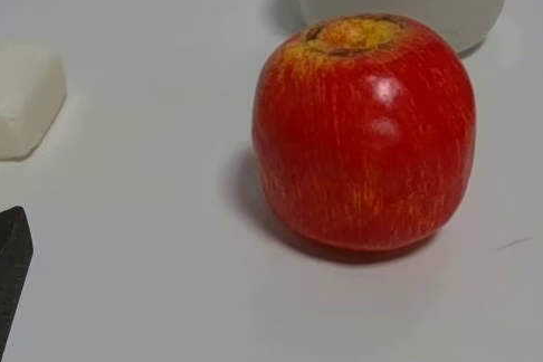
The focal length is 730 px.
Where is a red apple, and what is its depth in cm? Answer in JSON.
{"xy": [363, 113], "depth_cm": 22.1}
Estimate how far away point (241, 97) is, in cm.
35.1
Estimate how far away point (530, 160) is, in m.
0.308
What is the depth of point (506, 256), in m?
0.261
